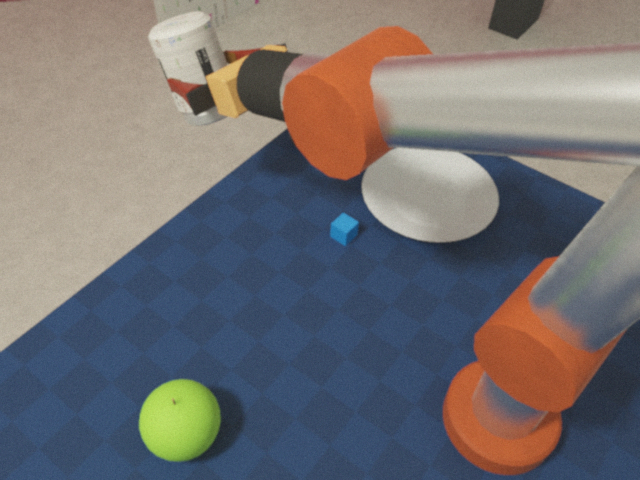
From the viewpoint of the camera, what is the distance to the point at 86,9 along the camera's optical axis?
9.333ft

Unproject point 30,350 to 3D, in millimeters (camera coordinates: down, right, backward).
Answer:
(131, -343, -704)

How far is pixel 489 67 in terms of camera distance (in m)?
0.38

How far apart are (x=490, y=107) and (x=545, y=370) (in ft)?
0.73

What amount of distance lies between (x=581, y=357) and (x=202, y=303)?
457mm

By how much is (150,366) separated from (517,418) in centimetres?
40.8

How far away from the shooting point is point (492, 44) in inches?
107.70

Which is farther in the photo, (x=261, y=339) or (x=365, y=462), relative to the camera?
(x=261, y=339)

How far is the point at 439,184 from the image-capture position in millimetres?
897

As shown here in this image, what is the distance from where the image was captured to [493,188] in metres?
0.87

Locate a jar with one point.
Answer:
[189, 57]

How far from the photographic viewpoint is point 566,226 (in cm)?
85.3

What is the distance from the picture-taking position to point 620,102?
1.060 feet

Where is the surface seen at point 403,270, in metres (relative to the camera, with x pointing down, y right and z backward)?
(0.041, 0.112, -0.795)

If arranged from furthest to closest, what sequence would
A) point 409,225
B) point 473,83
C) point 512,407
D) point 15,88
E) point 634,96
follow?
point 15,88 > point 409,225 > point 512,407 > point 473,83 > point 634,96

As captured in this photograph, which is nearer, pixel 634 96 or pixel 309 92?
pixel 634 96

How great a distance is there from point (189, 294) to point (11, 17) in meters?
2.64

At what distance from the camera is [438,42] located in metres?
2.73
